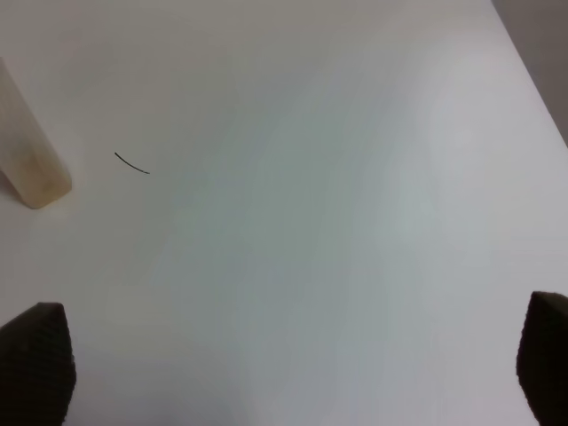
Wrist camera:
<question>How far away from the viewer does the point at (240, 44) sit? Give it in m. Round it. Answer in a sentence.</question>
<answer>Looking through the camera, the point at (240, 44) is about 0.55 m away.</answer>
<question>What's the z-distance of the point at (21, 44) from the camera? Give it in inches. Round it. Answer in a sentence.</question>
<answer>Relative to the camera, the point at (21, 44) sits at a depth of 21 in.</answer>
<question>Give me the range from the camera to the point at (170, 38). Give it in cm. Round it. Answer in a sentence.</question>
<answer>The z-distance from the camera to the point at (170, 38) is 56 cm.</answer>
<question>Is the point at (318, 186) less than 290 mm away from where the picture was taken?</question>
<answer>no</answer>
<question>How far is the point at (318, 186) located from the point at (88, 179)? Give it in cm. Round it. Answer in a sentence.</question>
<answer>The vector from the point at (318, 186) to the point at (88, 179) has a length of 19 cm.</answer>
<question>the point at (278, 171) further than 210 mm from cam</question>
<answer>yes</answer>
